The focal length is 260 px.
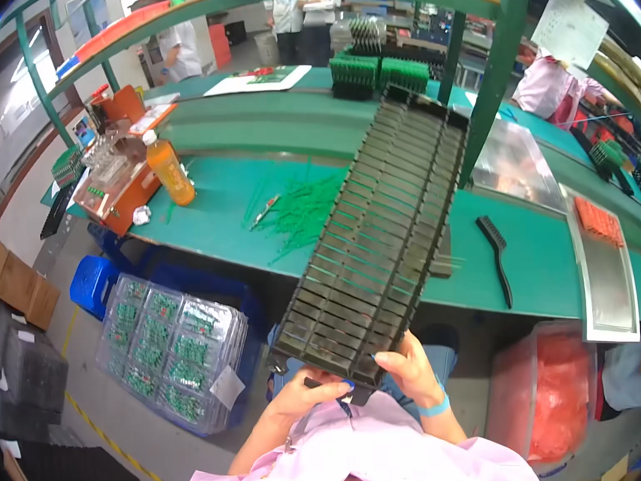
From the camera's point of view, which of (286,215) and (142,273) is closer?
(286,215)

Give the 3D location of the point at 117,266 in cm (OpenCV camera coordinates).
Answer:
(-107.6, 13.5, 103.5)

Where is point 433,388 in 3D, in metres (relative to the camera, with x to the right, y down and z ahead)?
(0.145, 0.192, 0.266)

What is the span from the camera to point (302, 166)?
25.11 inches

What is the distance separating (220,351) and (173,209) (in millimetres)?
411

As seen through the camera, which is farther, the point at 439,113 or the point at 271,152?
the point at 271,152

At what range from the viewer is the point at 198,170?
653 millimetres

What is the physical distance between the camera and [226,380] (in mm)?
619

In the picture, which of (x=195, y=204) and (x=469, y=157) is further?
(x=195, y=204)

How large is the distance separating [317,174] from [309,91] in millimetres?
497

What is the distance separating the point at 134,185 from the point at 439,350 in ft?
3.12

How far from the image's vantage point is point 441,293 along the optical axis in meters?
0.44

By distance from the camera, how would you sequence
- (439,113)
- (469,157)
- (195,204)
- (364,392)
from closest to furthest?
(364,392) → (439,113) → (469,157) → (195,204)

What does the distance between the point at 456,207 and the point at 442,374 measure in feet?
1.42

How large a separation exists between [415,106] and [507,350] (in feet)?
3.34

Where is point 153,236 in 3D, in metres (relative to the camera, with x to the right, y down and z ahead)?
(-0.433, -0.010, 0.559)

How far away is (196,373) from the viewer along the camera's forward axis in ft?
1.97

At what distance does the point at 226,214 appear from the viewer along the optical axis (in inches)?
22.44

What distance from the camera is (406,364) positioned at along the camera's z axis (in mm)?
251

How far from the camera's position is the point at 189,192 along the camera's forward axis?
0.58 m

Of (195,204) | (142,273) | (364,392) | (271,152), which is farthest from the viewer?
(142,273)

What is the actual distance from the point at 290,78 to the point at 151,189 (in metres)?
0.77

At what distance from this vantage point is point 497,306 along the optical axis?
41.5cm
